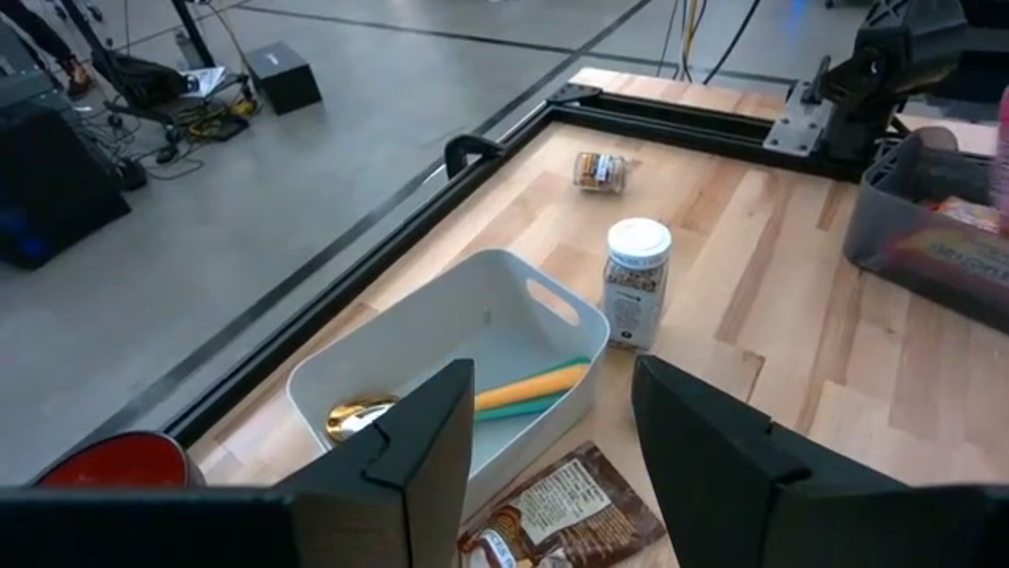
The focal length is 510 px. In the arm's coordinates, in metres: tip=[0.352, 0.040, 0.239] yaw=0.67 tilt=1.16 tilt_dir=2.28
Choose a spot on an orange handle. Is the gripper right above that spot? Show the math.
Orange handle: at (528, 387)
Going straight down, the gripper lands: below the picture
Gap right in the picture: about -0.019 m
Gap up in the picture: about 0.156 m
Picture right, in the arm's axes = (cos(yaw), sin(yaw)) = (cos(0.67), sin(0.67)) = (0.784, 0.621)
Picture up, in the arm's axes = (-sin(yaw), cos(yaw)) = (-0.621, 0.784)
Move = gap right * picture right + gap up * picture up = -0.019 * (0.784, 0.621) + 0.156 * (-0.621, 0.784) = (-0.112, 0.111) m
Target = tip + move = (0.352, 0.040) + (-0.112, 0.111) = (0.240, 0.151) m
Length of the move = sqrt((-0.112)^2 + 0.111^2) = 0.158 m
Lined up (within 0.02 m)? 0.158 >= 0.02, so no
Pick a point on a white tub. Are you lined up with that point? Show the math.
White tub: at (472, 341)
Going straight down, the gripper lands: below the picture
Gap right in the picture: about -0.069 m
Gap up in the picture: about 0.226 m
Picture right, in the arm's axes = (cos(yaw), sin(yaw)) = (cos(0.67), sin(0.67)) = (0.784, 0.621)
Picture up, in the arm's axes = (-sin(yaw), cos(yaw)) = (-0.621, 0.784)
Move = gap right * picture right + gap up * picture up = -0.069 * (0.784, 0.621) + 0.226 * (-0.621, 0.784) = (-0.194, 0.134) m
Target = tip + move = (0.352, 0.040) + (-0.194, 0.134) = (0.158, 0.174) m
Length of the move = sqrt((-0.194)^2 + 0.134^2) = 0.236 m
Lined up (within 0.02 m)? 0.236 >= 0.02, so no
